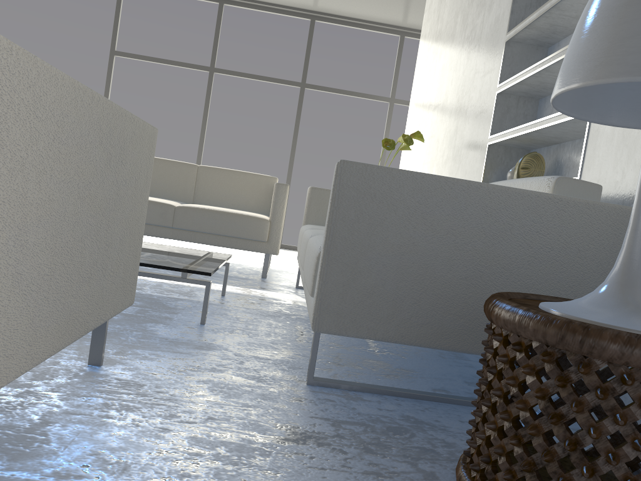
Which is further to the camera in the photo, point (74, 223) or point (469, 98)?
point (469, 98)

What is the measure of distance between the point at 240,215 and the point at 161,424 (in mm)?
2345

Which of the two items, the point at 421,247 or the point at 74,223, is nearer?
the point at 74,223

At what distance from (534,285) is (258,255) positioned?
358cm

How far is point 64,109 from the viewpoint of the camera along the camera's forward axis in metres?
0.79

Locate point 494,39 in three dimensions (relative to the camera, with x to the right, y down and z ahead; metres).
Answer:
(0.91, -1.05, 2.89)

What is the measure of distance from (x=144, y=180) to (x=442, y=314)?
798 mm

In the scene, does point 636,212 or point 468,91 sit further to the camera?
point 468,91

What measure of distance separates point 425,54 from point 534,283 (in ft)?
11.5

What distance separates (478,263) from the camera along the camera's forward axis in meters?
1.41

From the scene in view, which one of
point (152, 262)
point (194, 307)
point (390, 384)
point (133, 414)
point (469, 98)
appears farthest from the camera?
point (469, 98)

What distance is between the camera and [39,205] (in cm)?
76

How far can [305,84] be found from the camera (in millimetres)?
5845

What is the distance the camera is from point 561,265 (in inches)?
56.1

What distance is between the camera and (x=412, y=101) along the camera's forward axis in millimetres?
4780

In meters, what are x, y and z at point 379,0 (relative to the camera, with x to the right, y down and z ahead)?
(0.55, -2.25, 5.23)

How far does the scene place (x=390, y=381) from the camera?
1.61 meters

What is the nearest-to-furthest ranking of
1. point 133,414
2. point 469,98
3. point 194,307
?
point 133,414 < point 194,307 < point 469,98

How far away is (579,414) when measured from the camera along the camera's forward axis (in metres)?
0.80

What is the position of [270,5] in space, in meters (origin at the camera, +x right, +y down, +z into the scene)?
(-0.51, -2.42, 5.72)

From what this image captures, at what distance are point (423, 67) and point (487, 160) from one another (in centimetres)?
208

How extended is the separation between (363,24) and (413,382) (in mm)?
4992

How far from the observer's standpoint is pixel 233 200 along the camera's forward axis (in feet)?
12.9
